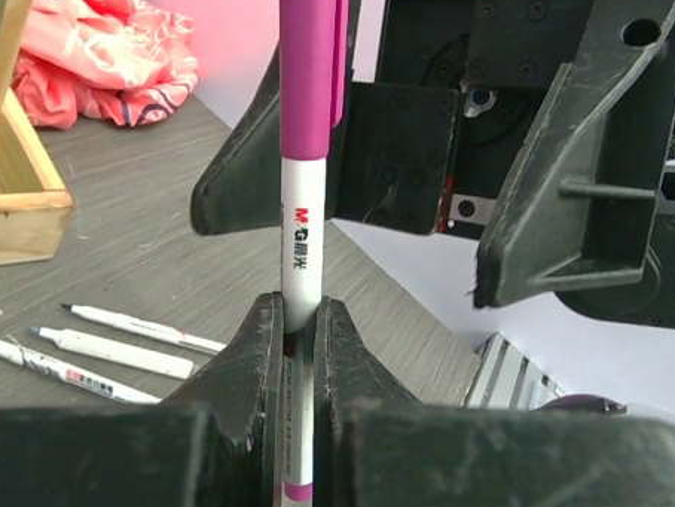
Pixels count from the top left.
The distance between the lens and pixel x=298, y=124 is 121 millimetres.
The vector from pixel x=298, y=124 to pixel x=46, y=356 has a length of 285 millimetres.
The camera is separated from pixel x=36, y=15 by 433 millimetres.
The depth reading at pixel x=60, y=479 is 32 millimetres.
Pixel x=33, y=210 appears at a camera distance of 348 millimetres.
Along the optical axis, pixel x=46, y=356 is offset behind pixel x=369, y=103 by 133 millimetres.
